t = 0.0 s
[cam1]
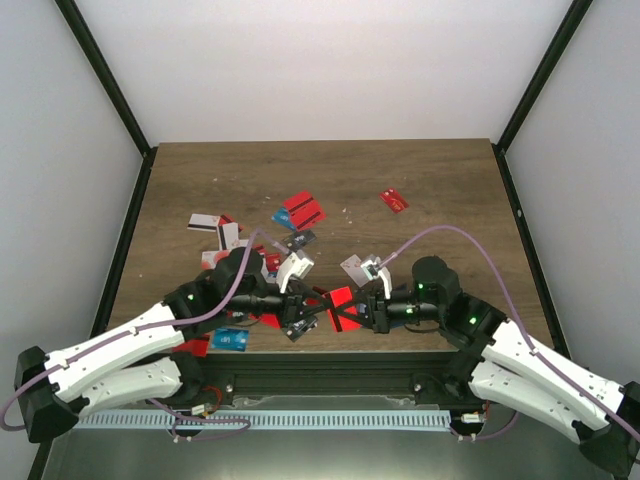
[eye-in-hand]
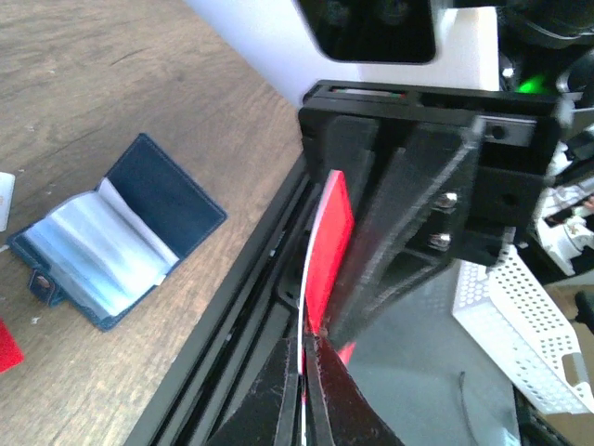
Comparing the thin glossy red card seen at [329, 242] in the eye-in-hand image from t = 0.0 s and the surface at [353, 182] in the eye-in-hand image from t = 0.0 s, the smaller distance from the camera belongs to the thin glossy red card seen at [329, 242] in the eye-in-hand image from t = 0.0 s.
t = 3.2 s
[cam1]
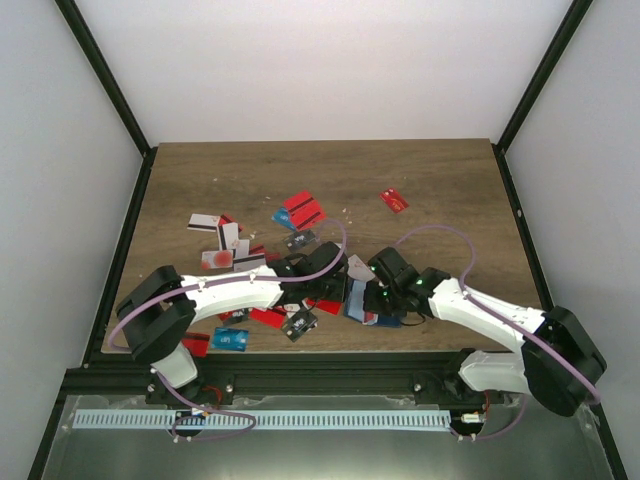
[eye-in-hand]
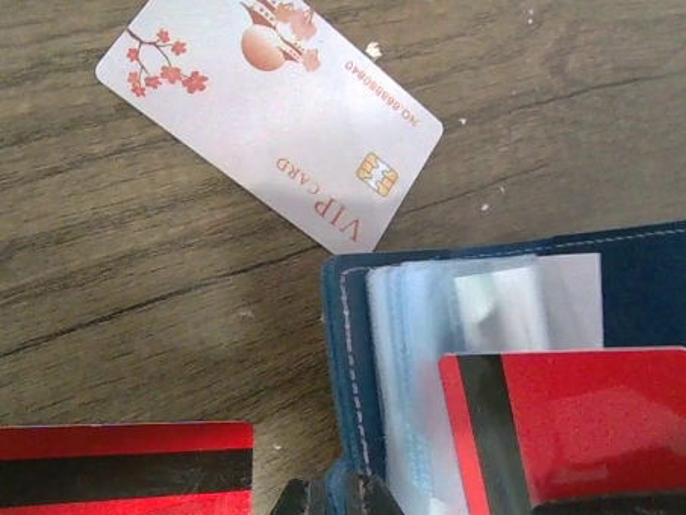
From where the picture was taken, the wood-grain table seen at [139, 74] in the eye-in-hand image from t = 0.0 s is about 44.4 cm away.
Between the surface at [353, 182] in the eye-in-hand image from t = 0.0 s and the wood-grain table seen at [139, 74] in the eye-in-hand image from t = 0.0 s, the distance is 41.9 cm.
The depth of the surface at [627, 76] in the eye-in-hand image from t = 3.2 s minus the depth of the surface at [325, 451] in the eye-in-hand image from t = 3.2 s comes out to 5.8 cm.
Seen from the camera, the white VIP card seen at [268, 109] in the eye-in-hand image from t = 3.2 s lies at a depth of 16.3 cm.
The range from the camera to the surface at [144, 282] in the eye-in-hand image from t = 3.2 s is 14.6 cm.
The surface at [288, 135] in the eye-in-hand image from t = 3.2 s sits 16.4 cm from the camera.
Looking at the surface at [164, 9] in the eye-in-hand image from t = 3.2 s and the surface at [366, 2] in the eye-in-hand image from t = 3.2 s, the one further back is the surface at [366, 2] in the eye-in-hand image from t = 3.2 s.
